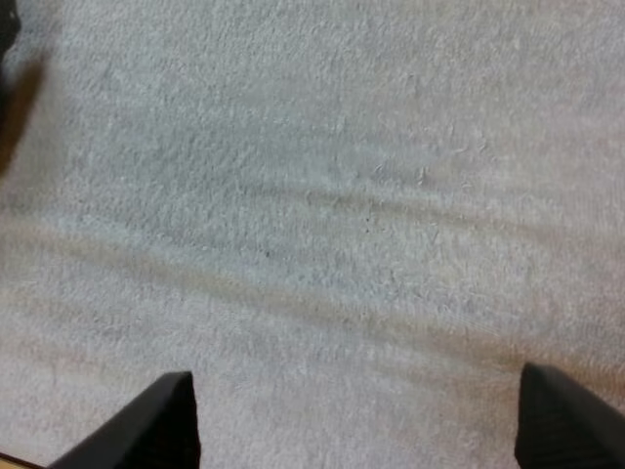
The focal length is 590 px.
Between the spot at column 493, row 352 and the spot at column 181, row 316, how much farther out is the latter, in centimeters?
6.4
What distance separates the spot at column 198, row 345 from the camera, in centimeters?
37.8
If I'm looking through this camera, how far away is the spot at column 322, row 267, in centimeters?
36.0
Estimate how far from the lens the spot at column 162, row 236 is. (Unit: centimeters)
40.0
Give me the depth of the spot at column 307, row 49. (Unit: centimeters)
38.8
